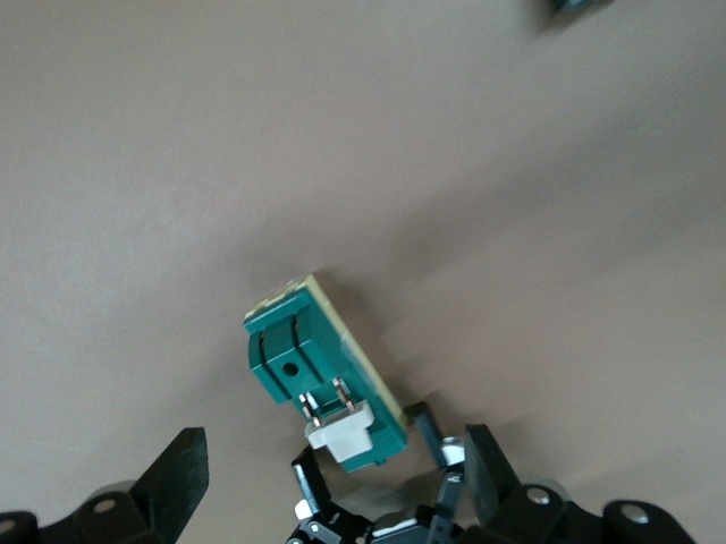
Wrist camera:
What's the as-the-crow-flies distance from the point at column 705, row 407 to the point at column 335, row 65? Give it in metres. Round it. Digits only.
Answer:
0.30
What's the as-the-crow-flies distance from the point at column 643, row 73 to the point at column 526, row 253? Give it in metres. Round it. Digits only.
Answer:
0.10
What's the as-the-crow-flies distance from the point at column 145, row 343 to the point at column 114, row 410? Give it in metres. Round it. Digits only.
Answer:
0.06
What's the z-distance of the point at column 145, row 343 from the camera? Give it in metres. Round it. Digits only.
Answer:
0.29
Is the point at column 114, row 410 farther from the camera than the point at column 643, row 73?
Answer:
Yes
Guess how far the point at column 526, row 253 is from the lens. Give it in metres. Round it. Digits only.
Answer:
0.25
